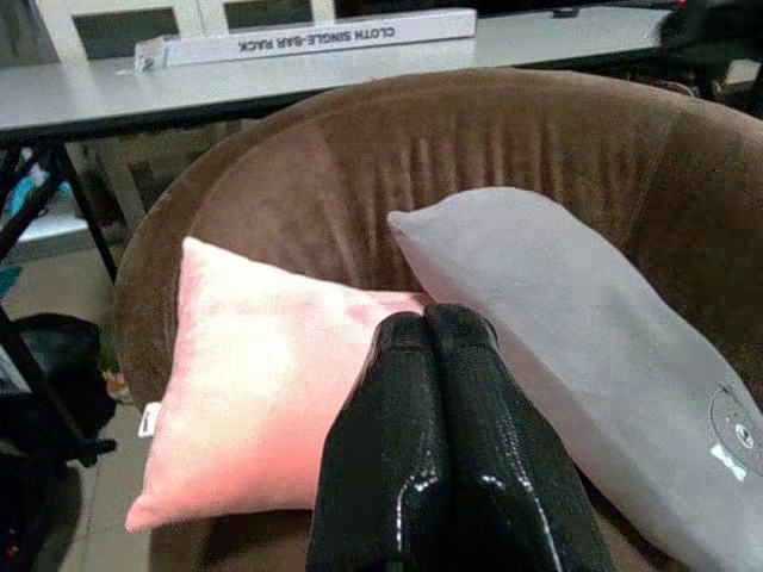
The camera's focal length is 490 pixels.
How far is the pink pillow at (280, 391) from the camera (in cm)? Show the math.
Actual size: about 22.3 cm
Edge pixels: (256, 511), (304, 276)
Size in pixels = sqrt((304 - 256)^2 + (511 - 276)^2) = 240 px
Distance = focal length * actual size / size in pixels = 490 * 22.3 / 240 = 45.5 cm
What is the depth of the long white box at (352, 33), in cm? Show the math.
Actual size: about 71.5 cm
Edge pixels: (134, 56), (476, 20)
Size in pixels = sqrt((476 - 134)^2 + (56 - 20)^2) = 344 px
Distance = focal length * actual size / size in pixels = 490 * 71.5 / 344 = 101.8 cm
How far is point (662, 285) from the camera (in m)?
0.603
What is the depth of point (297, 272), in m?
0.616
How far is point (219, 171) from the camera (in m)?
0.602
